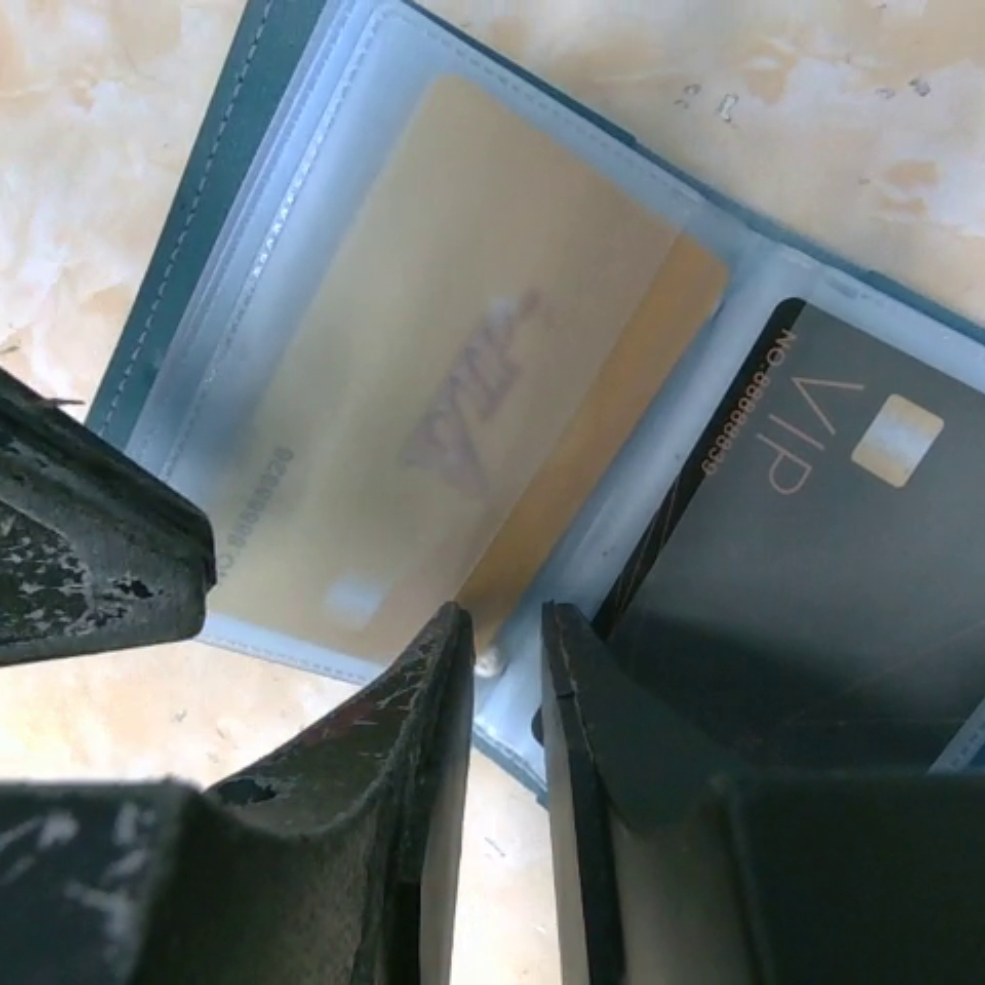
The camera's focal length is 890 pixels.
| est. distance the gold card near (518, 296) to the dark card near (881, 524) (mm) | 63 |
